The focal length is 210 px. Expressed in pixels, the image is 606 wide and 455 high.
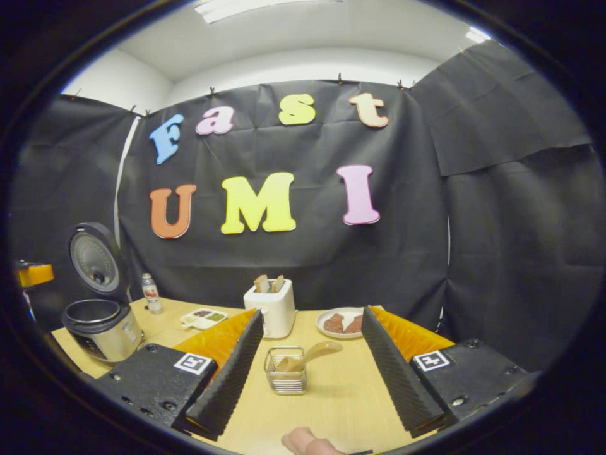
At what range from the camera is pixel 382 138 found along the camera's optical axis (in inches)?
35.36

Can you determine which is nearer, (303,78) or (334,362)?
(334,362)

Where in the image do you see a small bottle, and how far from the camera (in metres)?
(153, 294), 0.628 metres

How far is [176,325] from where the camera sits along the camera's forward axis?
56.0 cm

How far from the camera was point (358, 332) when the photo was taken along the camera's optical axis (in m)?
0.521

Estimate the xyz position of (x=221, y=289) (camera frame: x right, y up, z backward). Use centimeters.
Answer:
(-39.2, -33.6, -88.4)

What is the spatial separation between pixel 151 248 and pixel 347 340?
3.601 ft

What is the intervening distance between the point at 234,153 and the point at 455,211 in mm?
1148

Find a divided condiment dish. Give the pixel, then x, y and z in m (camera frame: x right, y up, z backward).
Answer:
(204,316), at (-0.392, -0.395, -0.661)

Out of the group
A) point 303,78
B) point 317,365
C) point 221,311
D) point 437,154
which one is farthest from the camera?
point 303,78

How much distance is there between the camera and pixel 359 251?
0.864 m

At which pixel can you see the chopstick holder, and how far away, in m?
(286, 373), 0.285 m

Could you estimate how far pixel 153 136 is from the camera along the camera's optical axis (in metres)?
0.971

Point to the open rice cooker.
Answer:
(100, 326)

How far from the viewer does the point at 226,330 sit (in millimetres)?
109

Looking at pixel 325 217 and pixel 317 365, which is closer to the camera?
pixel 317 365

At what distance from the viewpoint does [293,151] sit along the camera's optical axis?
3.130 feet

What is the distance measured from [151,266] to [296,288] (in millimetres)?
839

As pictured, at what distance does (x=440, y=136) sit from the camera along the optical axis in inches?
31.41

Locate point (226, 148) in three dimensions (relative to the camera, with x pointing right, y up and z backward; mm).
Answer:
(-413, 482, -963)

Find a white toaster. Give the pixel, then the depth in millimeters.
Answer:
(271, 307), 530 millimeters

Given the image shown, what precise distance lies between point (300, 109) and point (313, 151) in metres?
0.341

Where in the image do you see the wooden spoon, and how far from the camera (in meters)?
(314, 352), 0.262 meters
